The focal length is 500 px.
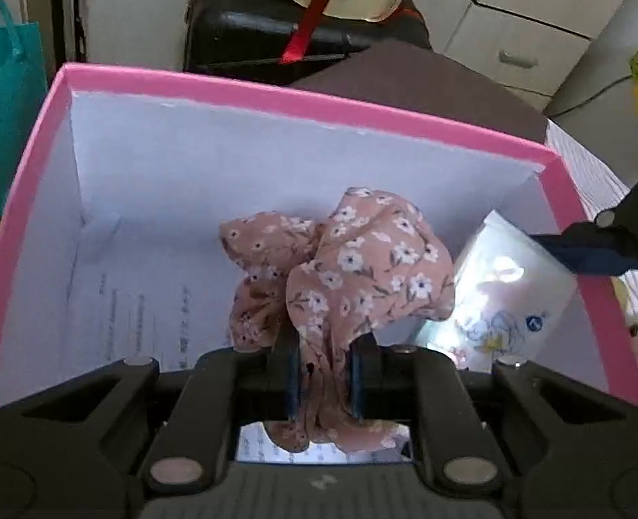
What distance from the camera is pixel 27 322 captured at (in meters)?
0.133

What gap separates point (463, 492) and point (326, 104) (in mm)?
141

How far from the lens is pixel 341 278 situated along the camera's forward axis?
125 mm

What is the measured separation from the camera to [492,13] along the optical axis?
851 mm

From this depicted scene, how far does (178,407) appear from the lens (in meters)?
0.080

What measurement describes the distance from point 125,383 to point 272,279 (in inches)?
2.69

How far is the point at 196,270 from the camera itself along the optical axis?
0.776 ft

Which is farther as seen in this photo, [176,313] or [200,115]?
[176,313]

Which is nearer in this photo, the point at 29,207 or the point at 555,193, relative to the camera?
the point at 29,207

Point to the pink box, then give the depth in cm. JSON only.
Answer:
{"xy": [13, 225], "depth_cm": 11.6}

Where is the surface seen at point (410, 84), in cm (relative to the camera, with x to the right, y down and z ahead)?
(7.4, -14.0, 38.1)

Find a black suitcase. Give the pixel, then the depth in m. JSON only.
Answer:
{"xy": [248, 23], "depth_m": 0.597}

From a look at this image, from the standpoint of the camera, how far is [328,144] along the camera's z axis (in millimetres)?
186

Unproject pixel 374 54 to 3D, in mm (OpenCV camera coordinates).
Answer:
(47, -172, 396)

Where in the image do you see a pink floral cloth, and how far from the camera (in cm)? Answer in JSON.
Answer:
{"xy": [349, 265], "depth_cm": 12.6}

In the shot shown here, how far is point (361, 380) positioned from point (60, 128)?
0.124m

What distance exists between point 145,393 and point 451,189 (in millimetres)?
166

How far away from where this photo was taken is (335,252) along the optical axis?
0.129 metres

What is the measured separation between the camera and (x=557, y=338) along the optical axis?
0.634 ft

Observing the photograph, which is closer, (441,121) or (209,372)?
(209,372)
